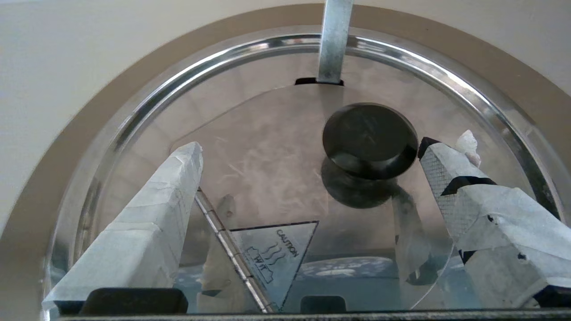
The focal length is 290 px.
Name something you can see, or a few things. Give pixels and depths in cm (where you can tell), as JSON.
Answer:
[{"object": "caution triangle", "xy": [276, 249]}, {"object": "stainless lid", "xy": [268, 147]}, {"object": "black knob", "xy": [369, 134]}, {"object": "flat steel utensil handle", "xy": [334, 40], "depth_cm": 16.0}]

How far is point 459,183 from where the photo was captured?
9.2 centimetres

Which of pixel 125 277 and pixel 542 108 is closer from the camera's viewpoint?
pixel 125 277

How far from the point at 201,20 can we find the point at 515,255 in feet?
0.78

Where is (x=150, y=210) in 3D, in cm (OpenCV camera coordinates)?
(-4.0, 1.4, 8.3)

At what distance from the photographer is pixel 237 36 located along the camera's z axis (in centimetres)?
19.0

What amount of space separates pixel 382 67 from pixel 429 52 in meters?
0.03

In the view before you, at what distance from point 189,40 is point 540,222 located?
21.0 cm

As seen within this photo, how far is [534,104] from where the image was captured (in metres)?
0.16

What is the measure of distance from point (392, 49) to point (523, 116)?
3.27 inches

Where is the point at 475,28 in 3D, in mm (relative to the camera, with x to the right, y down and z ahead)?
(133, -94, 201)

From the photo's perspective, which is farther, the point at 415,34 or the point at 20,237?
the point at 415,34

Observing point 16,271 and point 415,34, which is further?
point 415,34

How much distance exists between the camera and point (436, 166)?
0.11 metres

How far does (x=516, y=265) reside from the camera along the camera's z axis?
0.07 meters

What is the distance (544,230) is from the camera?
0.235ft

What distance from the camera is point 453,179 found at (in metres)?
0.09

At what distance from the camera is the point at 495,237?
0.07 m
